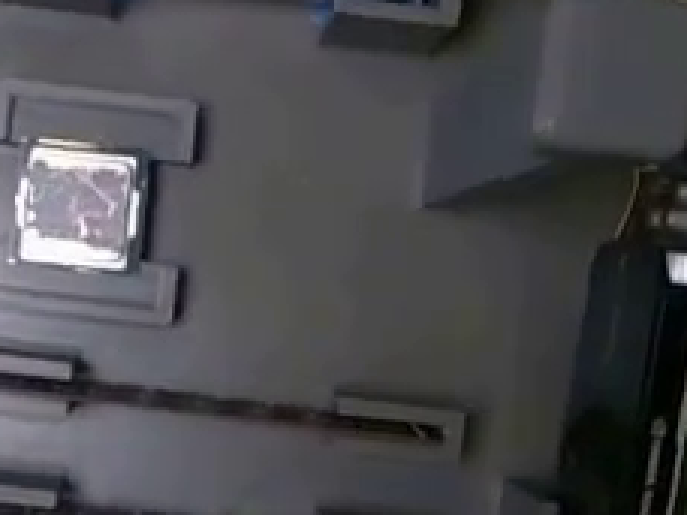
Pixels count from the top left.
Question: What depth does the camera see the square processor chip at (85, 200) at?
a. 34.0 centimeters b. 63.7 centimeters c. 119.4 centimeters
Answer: a.

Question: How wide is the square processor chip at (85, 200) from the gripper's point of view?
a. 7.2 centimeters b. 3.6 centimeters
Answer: b.

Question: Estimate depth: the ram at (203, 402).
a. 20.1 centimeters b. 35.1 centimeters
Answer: b.

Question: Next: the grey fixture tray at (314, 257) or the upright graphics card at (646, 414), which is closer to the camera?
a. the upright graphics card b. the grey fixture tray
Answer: a.

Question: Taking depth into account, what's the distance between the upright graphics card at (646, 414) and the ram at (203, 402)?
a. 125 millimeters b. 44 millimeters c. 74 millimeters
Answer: a.

